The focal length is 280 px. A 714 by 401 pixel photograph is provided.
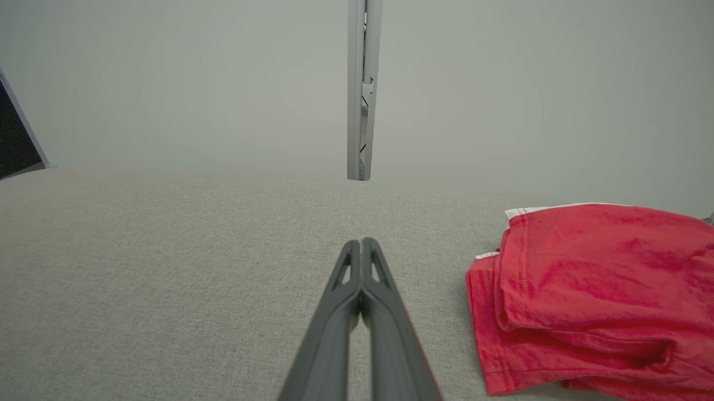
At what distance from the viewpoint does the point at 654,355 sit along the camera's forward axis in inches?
5.78

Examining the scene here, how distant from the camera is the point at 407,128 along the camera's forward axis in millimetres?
681

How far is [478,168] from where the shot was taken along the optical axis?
702 mm

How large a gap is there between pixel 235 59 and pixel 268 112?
13.9 centimetres

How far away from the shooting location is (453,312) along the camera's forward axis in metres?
0.22

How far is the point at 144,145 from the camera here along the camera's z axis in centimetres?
78.1

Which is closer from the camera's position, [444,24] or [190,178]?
[190,178]

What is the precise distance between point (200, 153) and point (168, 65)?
229 millimetres

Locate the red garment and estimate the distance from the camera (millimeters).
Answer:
[591, 301], 167 millimeters

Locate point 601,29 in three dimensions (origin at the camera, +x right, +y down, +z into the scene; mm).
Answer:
(496, -347, 524)

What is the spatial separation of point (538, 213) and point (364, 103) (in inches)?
19.78

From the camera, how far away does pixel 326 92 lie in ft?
2.16

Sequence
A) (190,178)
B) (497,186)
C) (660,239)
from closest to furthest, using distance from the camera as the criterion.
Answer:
(660,239), (190,178), (497,186)

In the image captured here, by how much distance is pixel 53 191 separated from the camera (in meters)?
0.42

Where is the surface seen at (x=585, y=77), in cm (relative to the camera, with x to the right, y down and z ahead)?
(49.5, -26.6, 57.0)

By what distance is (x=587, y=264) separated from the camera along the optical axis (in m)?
0.19

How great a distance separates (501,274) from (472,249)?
0.276 feet

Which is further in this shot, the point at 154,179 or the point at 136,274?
the point at 154,179
